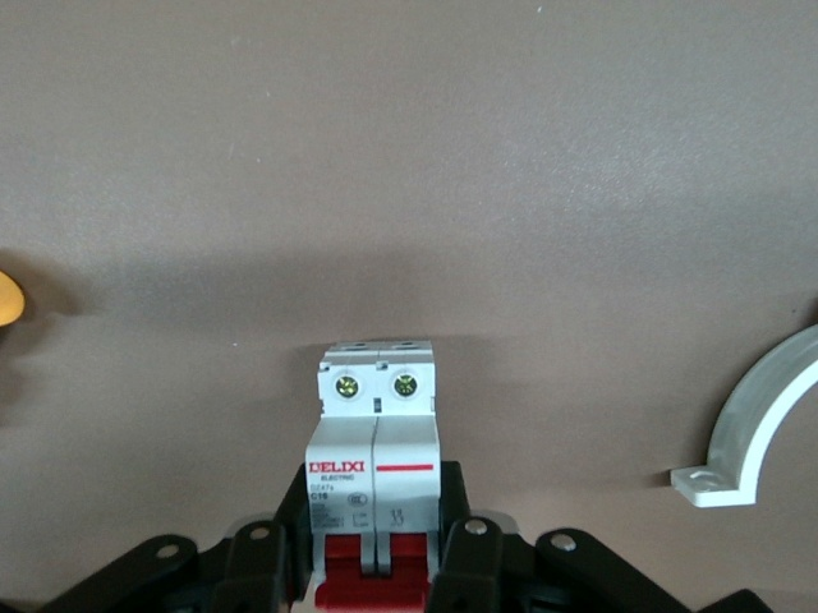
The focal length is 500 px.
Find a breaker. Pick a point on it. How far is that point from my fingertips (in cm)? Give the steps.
Where the fingertips would meet: at (379, 488), depth ~ 16.4 cm
Breaker: at (373, 452), depth ~ 13.3 cm
Forward = object depth - fingertip depth = 13.3 - 16.4 = -3.1 cm
Right of the fingertips ~ 0.1 cm
Down from the fingertips ~ -2.1 cm
Straight-line distance = sqrt(forward**2 + right**2 + down**2) = sqrt((-3.1)**2 + 0.1**2 + (-2.1)**2) = 3.7 cm
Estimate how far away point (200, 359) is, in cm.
19.0
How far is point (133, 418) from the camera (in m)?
0.194
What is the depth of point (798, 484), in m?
0.196
